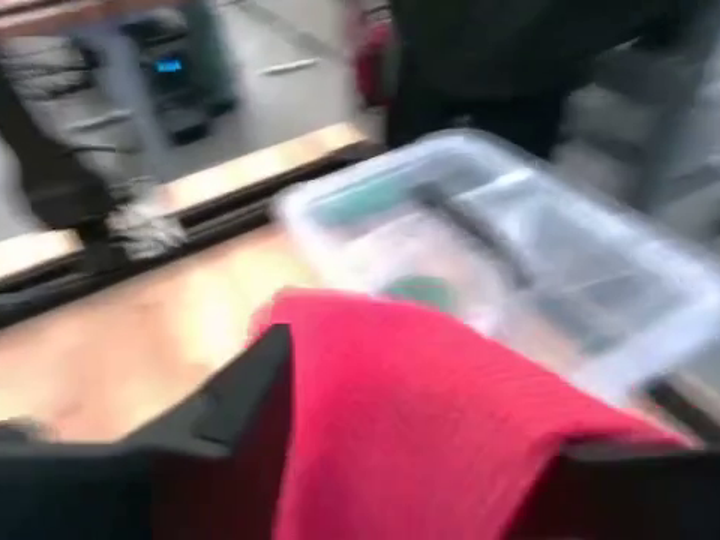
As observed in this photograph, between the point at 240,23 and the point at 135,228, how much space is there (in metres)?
4.13

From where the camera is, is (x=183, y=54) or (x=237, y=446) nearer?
(x=237, y=446)

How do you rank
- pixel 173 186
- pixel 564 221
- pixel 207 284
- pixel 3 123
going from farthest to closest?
pixel 173 186 → pixel 207 284 → pixel 3 123 → pixel 564 221

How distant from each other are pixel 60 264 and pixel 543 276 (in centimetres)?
53.9

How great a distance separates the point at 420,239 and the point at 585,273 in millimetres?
104

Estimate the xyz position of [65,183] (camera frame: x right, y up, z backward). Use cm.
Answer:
(-29.2, 8.6, -45.1)

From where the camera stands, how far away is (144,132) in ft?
7.24

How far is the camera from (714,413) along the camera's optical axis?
0.38 meters

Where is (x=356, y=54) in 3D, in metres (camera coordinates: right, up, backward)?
(-0.023, 1.063, -2.372)

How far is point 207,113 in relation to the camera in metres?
2.68

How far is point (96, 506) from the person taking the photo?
1.26 inches

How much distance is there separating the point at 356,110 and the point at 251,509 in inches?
107.25

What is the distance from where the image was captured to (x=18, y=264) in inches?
23.12

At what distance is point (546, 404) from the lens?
70 millimetres

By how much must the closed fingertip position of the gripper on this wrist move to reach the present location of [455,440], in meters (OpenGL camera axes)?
(0.015, -0.011, 0.027)

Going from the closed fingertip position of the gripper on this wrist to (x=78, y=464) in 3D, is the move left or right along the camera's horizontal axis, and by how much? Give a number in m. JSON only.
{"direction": "left", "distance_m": 0.020}

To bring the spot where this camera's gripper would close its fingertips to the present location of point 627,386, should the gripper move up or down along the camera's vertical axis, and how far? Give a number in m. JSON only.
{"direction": "down", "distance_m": 0.041}

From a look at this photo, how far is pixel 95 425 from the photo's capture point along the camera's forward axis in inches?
16.41

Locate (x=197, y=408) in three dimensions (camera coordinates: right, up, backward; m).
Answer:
(-0.022, -0.019, -0.064)

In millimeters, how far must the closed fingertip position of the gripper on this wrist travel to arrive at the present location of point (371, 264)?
211

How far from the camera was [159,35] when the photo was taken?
229.3 cm

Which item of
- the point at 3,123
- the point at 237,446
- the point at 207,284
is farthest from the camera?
the point at 207,284

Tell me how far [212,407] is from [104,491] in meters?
0.03

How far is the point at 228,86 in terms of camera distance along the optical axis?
105.75 inches

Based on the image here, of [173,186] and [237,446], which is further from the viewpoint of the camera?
[173,186]

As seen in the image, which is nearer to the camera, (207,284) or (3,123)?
(3,123)

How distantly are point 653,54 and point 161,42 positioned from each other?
2178mm
